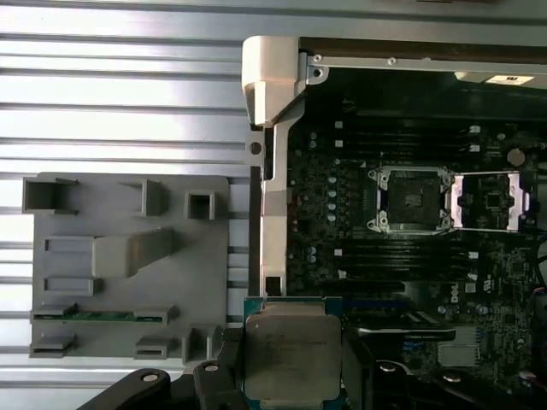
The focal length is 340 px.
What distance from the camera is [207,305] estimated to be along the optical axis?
383 millimetres

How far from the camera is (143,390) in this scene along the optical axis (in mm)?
95

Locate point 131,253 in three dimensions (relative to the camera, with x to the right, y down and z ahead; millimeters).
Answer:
(-103, 33, 248)

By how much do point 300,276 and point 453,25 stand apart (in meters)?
0.348

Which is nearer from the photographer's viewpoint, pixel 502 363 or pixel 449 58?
pixel 449 58

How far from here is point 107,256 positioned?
242 millimetres

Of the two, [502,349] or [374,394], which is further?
[502,349]

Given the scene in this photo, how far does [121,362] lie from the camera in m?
0.387

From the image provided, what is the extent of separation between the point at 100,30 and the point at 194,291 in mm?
321

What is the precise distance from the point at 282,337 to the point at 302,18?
0.373 metres

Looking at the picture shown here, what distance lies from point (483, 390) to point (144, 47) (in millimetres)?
431

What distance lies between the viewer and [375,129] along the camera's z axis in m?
0.372

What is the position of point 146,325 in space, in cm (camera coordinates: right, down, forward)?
(-14.1, 13.2, 38.1)

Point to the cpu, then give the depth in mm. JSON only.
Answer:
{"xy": [291, 357], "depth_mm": 149}

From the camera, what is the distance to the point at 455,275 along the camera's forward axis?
1.215 feet

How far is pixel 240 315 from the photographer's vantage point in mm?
391

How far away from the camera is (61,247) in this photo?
37.1 centimetres

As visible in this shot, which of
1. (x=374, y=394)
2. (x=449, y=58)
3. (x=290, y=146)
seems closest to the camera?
(x=374, y=394)
